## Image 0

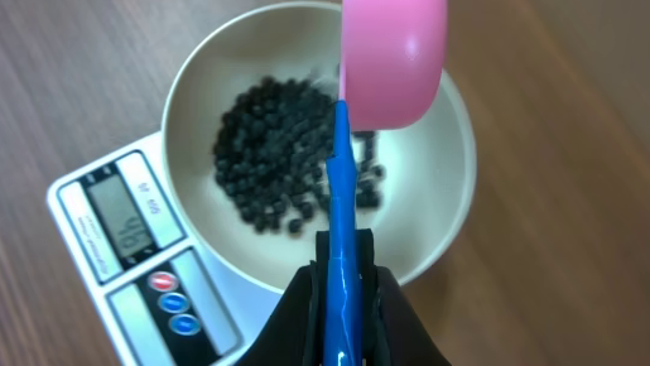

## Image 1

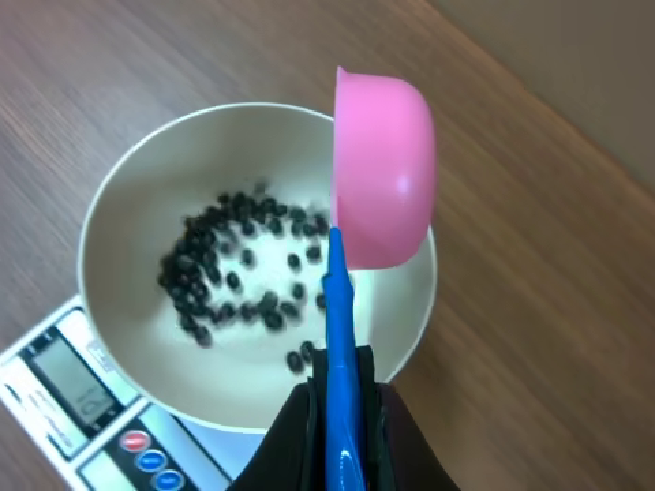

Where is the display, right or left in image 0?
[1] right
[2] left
[2]
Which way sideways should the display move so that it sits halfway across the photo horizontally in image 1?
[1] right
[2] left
[1]
